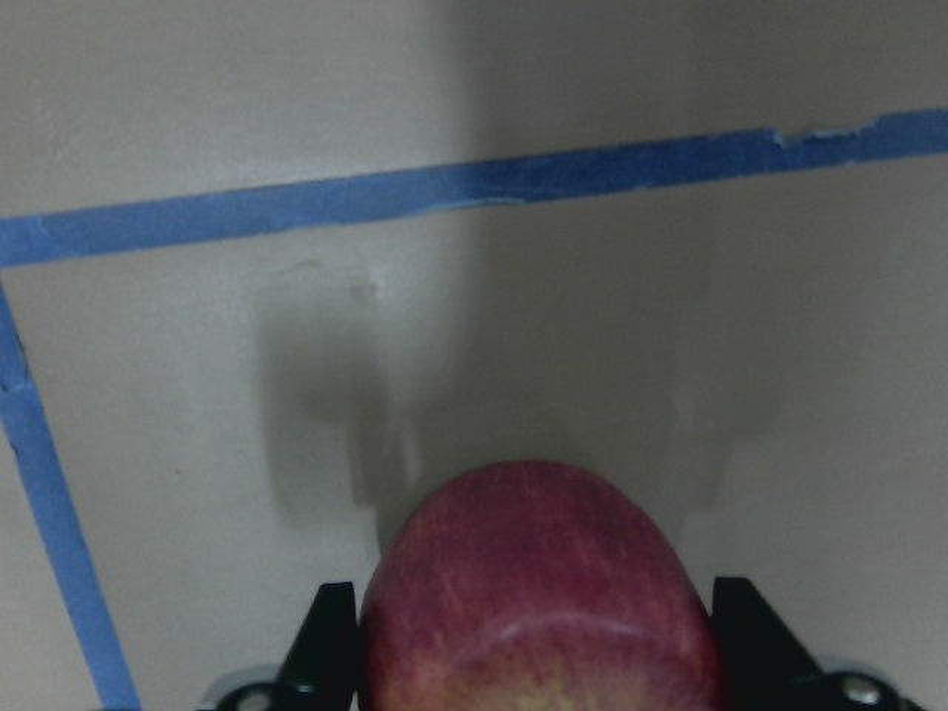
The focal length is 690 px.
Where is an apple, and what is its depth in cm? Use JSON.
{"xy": [528, 591], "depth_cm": 12.2}
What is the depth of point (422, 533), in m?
0.14
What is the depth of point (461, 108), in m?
0.14
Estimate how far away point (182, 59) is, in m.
0.13
